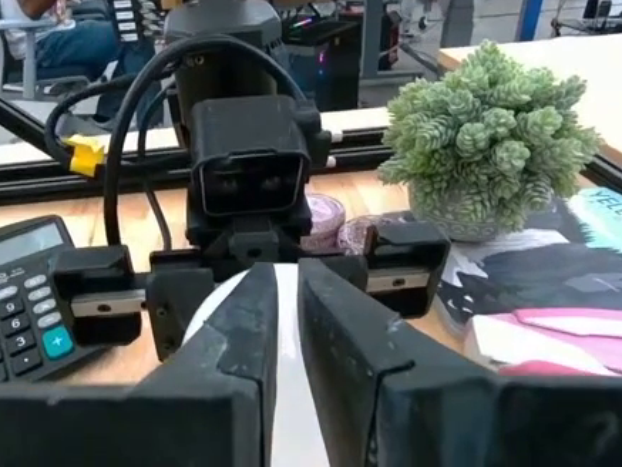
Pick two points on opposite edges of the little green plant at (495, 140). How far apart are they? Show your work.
Real span ≈ 13.7 cm
Edge pixels: (394, 100), (577, 173)
Apparent span = √((577 − 394)² + (173 − 100)²) = 197 px
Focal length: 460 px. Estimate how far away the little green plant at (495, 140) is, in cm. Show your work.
Distance = focal length × real span ÷ apparent span = 460 × 13.7 ÷ 197 = 32.0 cm
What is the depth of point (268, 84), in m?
0.239
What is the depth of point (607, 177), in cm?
44.0
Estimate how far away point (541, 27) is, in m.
3.379
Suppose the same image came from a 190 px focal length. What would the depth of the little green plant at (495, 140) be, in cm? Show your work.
Distance = focal length × real span ÷ apparent span = 190 × 13.7 ÷ 197 = 13.2 cm
